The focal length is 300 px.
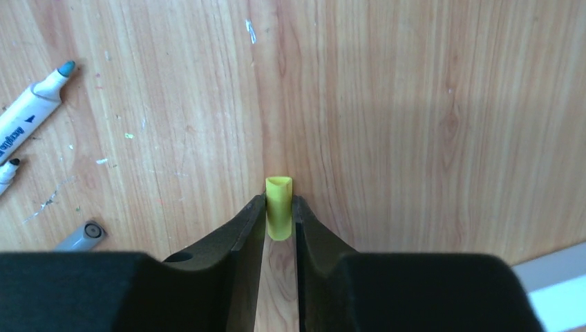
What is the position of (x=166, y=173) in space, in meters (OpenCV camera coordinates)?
(-0.062, 0.005, 0.149)

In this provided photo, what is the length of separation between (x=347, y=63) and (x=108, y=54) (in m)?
0.106

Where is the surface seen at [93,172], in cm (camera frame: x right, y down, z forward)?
(-10.0, 0.4, 15.0)

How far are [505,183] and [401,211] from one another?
0.170 feet

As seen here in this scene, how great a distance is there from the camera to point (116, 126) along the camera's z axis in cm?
14.2

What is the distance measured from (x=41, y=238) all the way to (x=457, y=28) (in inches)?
9.22

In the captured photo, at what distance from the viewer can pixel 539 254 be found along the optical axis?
15.8 centimetres

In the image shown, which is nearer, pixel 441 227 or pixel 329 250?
pixel 329 250

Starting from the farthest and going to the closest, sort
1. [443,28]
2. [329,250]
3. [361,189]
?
[361,189], [443,28], [329,250]

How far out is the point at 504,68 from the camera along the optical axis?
12.9 cm

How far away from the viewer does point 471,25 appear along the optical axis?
0.407 ft

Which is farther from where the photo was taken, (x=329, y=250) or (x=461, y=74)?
(x=461, y=74)

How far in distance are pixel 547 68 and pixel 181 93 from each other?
16.3 cm

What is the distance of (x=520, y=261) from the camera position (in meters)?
0.160

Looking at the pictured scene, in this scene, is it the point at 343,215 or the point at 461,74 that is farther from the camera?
the point at 343,215

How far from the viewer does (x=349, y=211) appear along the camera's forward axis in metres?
0.153

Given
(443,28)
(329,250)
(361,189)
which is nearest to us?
(329,250)

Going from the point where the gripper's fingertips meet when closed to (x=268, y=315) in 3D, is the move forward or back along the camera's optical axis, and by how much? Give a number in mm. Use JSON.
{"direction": "forward", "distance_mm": 27}

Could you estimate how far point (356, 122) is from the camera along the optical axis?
138mm

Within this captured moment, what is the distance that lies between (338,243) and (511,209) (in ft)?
0.388

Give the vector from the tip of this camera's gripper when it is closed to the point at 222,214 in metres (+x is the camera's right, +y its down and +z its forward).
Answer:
(-0.030, 0.007, 0.007)

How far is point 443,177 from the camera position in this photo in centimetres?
14.6

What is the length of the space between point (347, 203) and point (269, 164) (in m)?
0.044

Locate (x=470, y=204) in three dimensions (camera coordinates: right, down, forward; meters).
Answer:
(0.092, 0.020, 0.150)

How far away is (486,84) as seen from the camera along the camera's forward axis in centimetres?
13.1

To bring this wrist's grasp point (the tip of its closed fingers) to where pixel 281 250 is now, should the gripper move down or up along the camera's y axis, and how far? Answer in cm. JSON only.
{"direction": "down", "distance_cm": 2.8}

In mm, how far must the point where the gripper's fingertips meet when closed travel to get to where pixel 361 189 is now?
42
